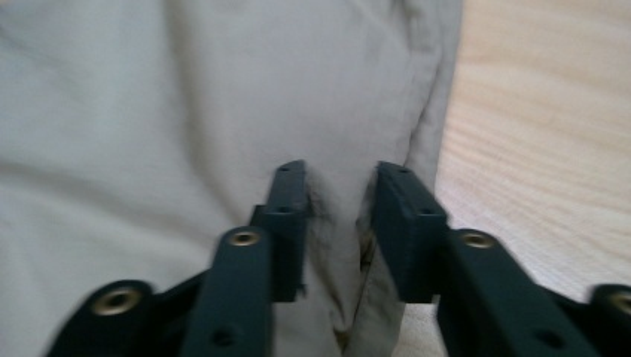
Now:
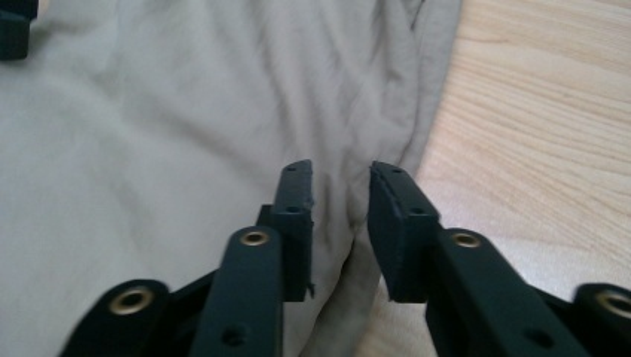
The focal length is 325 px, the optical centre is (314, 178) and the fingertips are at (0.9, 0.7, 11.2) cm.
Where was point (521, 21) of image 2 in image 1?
[505, 35]
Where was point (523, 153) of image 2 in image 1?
[508, 188]
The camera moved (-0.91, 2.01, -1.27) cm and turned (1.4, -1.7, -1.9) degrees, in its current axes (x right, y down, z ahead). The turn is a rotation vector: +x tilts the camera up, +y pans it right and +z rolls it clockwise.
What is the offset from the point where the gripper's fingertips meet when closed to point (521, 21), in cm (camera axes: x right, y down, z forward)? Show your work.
Match in image 1: (505, 35)
Lens distortion: small
With the camera's turn undone = (505, 35) rotated by (-1.4, 1.7, 1.9) degrees = (521, 48)
Shift in y = 48 - 21 = 27 px
Pixels from centre = 48 - 178 = -130 px
Depth = (focal length * move down - pixels from centre * move ahead) / shift = (325 * 2.01 - (-130) * (-1.27)) / 27 = (653.25 - 165.1) / 27 = 488.15 / 27 = 18.1 cm
Right of the camera ~ 11.7 cm
Down from the camera ~ -8.9 cm
From the fingertips = (right, down, depth) - fingertips = (11.7, -8.9, 18.1) - (0.9, 0.7, 11.2) = (10.8, -9.6, 6.9) cm
Would the fingertips close on that exact spot? no
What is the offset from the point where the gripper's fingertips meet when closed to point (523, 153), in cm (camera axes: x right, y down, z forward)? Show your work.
Match in image 1: (508, 188)
Lens distortion: small
With the camera's turn undone = (508, 188) rotated by (-1.4, 1.7, 1.9) degrees = (521, 203)
Shift in y = 203 - 153 = 50 px
Pixels from centre = 203 - 178 = 25 px
Depth = (focal length * move down - pixels from centre * move ahead) / shift = (325 * 2.01 - 25 * (-1.27)) / 50 = (653.25 - (-31.75)) / 50 = 685 / 50 = 13.7 cm
Right of the camera = (x - centre x) * depth / focal length = (523 - 314) * 13.7 / 325 = 8.8 cm
Down from the camera = (y - centre y) * depth / focal length = (153 - 178) * 13.7 / 325 = -1.1 cm
From the fingertips = (right, down, depth) - fingertips = (8.8, -1.1, 13.7) - (0.9, 0.7, 11.2) = (7.9, -1.8, 2.5) cm
Would the fingertips close on that exact spot? no
